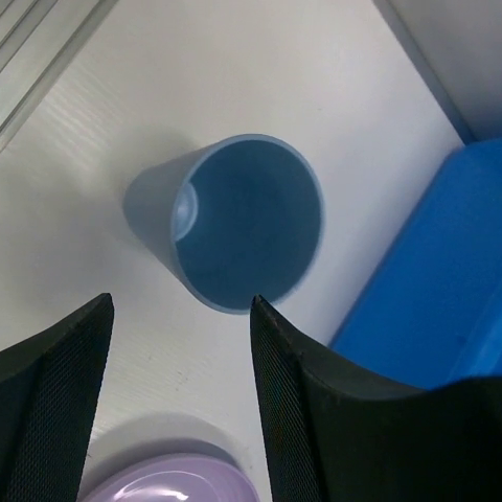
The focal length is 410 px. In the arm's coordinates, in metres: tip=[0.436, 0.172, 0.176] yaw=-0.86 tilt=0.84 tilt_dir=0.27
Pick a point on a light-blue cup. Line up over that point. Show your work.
Light-blue cup: pixel (243, 220)
Spot straight below the gripper: (91, 249)
Error right in the picture: about 0.086 m
Error up in the picture: about 0.022 m
Picture right, in the arm's axes = (cos(yaw), sin(yaw)) = (cos(-0.86), sin(-0.86)) = (0.652, -0.758)
Picture up, in the arm's axes = (-sin(yaw), cos(yaw)) = (0.758, 0.652)
Move = error right * picture right + error up * picture up = 0.086 * (0.652, -0.758) + 0.022 * (0.758, 0.652) = (0.073, -0.051) m
Goal = tip + move = (0.436, 0.172) + (0.073, -0.051) = (0.509, 0.121) m
Distance to move = sqrt(0.073^2 + (-0.051)^2) = 0.089 m
Lined up already (within 0.02 m)? 0.089 >= 0.02, so no
